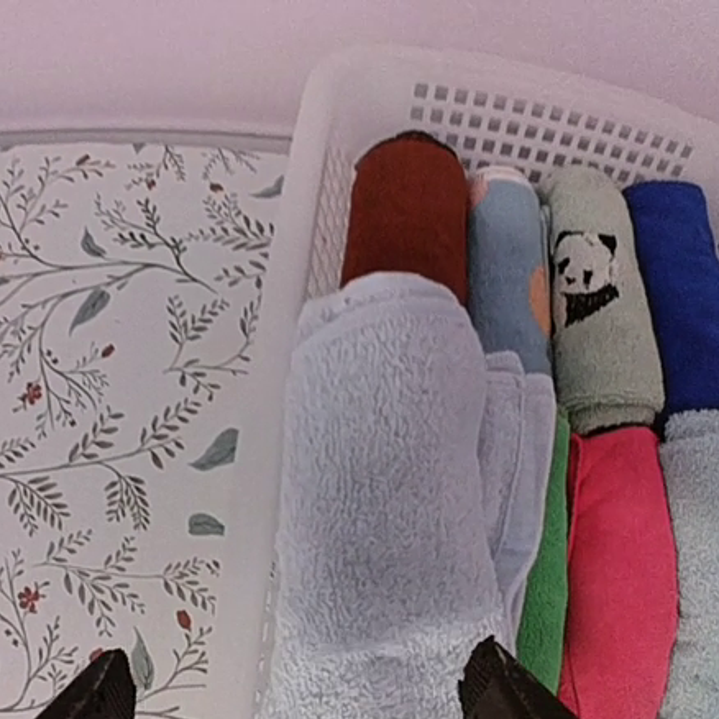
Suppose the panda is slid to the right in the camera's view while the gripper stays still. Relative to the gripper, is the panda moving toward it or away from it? Away from it.
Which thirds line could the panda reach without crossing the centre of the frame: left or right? Right.
